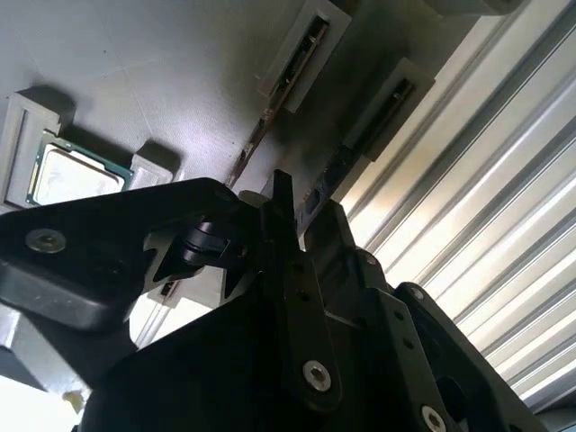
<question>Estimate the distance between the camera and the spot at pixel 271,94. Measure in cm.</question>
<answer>Approx. 13.0 cm</answer>
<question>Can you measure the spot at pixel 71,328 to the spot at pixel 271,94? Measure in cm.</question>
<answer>Approx. 9.9 cm</answer>
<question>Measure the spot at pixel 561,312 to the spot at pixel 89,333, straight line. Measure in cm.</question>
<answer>Approx. 25.6 cm</answer>
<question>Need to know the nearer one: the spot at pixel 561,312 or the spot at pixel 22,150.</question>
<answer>The spot at pixel 22,150</answer>
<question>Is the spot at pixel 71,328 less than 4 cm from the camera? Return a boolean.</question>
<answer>False</answer>
